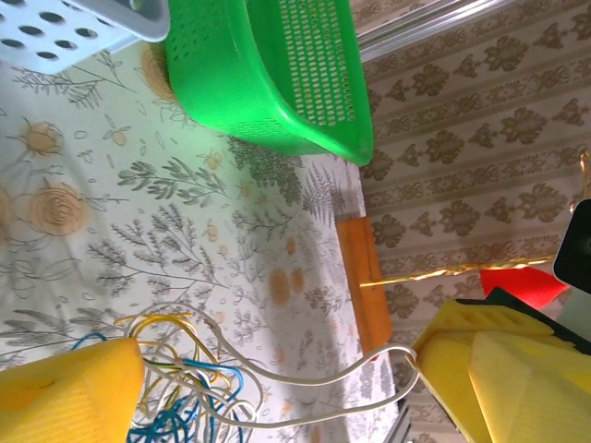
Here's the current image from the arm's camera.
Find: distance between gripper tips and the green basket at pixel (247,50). 17.7 cm
